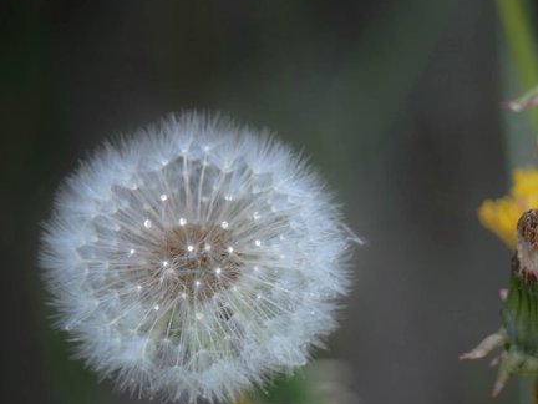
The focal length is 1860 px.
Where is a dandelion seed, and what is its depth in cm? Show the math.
Position in the image: (196, 261)
Endpoints: (41, 261), (348, 258)
Size in the image = √((348 − 41)² + (261 − 258)²) = 307 px
Physical size ≈ 4.4 cm
Depth = focal length × physical size ÷ size in the image = 1860 × 4.4 ÷ 307 = 26.7 cm
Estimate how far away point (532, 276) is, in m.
0.25
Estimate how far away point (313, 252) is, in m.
0.27
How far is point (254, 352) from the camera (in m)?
0.26
